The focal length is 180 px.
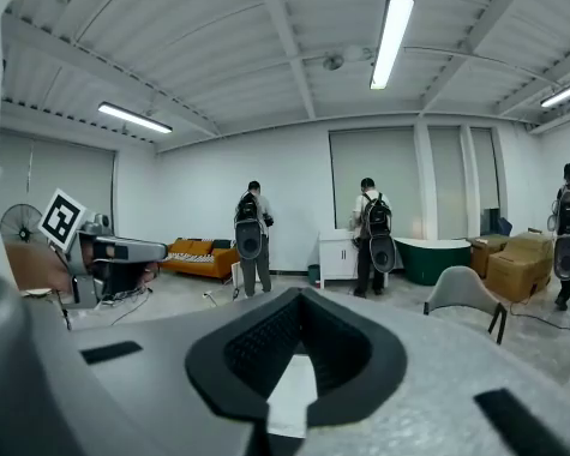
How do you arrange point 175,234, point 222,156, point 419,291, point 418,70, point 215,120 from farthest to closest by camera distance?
1. point 175,234
2. point 222,156
3. point 215,120
4. point 419,291
5. point 418,70

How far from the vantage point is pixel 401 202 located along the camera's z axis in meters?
2.712

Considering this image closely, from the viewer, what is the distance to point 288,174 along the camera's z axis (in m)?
3.092

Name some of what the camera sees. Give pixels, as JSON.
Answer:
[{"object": "grey chair", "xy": [462, 291]}]

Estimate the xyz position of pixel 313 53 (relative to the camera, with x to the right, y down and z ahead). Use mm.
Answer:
(259, -1720, 1285)

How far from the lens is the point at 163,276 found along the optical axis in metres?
3.271

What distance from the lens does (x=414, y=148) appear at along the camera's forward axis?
2.512 metres

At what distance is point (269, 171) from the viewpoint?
3.179 m

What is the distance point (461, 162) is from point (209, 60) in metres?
4.187

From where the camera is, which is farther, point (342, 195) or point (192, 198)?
point (192, 198)

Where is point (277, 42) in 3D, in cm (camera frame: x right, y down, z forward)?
(-10.9, -177.1, 121.1)

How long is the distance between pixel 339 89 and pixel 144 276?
9.389ft

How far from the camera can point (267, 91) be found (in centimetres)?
211.0

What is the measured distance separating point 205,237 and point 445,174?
4.804m

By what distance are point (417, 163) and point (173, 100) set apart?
406.3 cm

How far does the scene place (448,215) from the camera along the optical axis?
8.087 feet

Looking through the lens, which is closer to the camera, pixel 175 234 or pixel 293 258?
pixel 293 258

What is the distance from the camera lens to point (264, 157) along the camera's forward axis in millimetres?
3172
